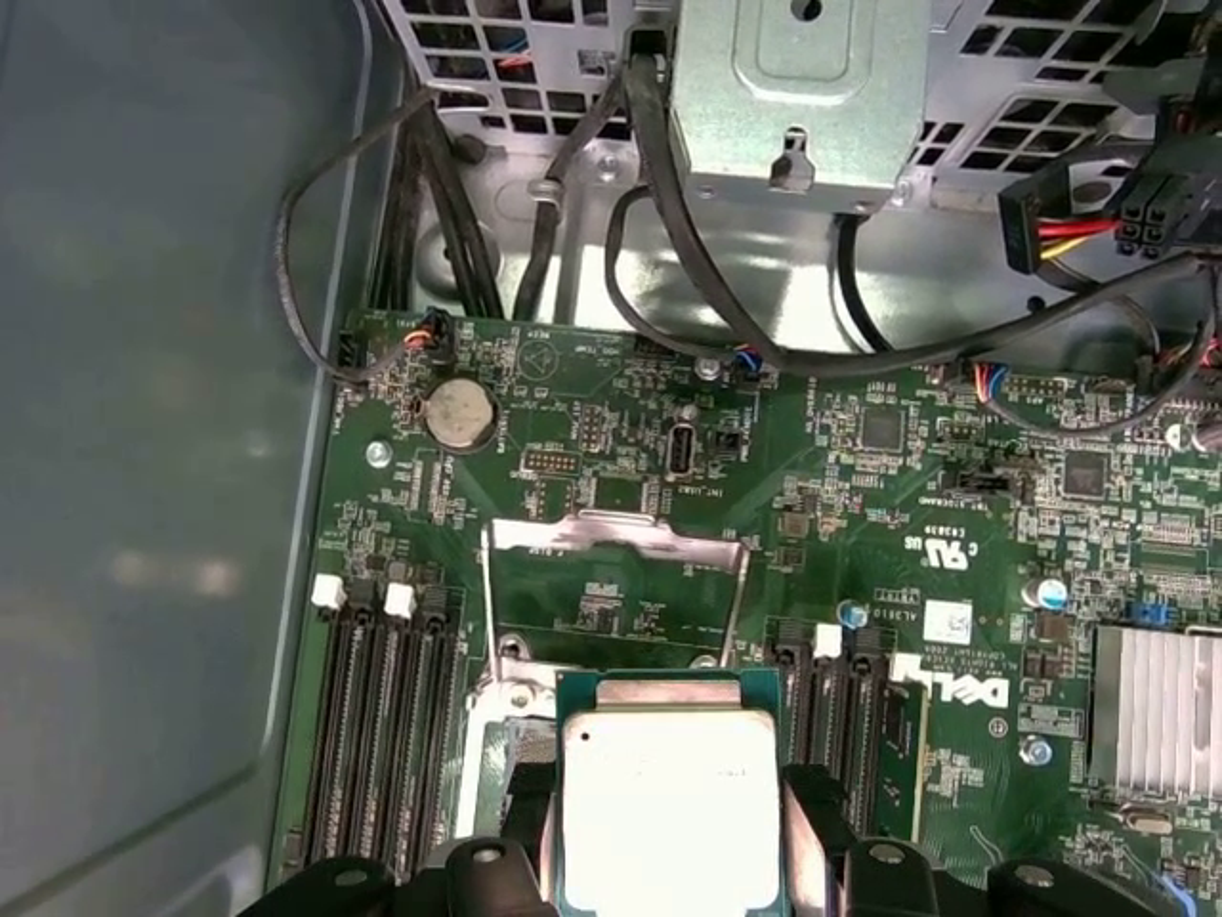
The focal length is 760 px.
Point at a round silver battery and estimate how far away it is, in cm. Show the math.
Pixel: (455, 409)
Endpoints: (434, 438), (484, 388)
Span in the image = √((484 − 434)² + (438 − 388)²) = 71 px
Actual span ≈ 2.1 cm
Distance from the camera = focal length × actual span ÷ span in the image = 760 × 2.1 ÷ 71 = 22.5 cm
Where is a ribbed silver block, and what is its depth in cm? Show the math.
Pixel: (1156, 709)
Endpoints: (1155, 792), (1161, 630)
Span in the image = √((1161 − 1155)² + (792 − 630)²) = 162 px
Actual span ≈ 4.2 cm
Distance from the camera = focal length × actual span ÷ span in the image = 760 × 4.2 ÷ 162 = 19.7 cm
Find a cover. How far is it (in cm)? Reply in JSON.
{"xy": [650, 537], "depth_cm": 21.7}
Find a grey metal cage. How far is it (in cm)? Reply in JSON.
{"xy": [793, 98], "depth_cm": 14.4}
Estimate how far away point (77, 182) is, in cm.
12.4
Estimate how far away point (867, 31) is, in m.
0.14
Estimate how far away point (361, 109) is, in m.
0.23
